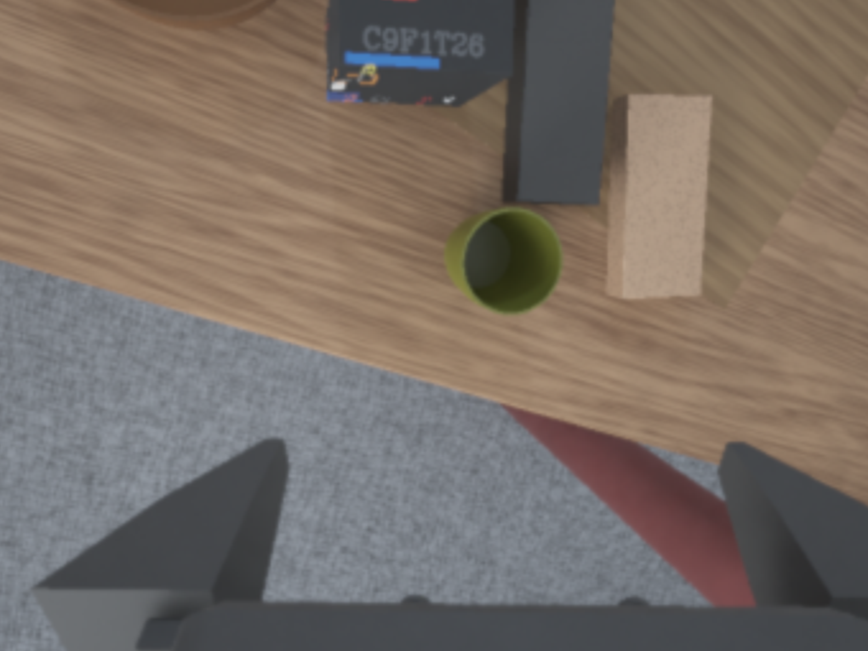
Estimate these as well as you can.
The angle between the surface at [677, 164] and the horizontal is 0 degrees.
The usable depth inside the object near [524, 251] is 7 centimeters.
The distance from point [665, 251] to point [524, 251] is 9 centimeters.
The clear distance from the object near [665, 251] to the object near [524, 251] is 6 centimeters.
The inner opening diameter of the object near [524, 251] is 5 centimeters.
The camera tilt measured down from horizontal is 75 degrees.
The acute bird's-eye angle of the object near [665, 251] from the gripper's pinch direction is 89 degrees.
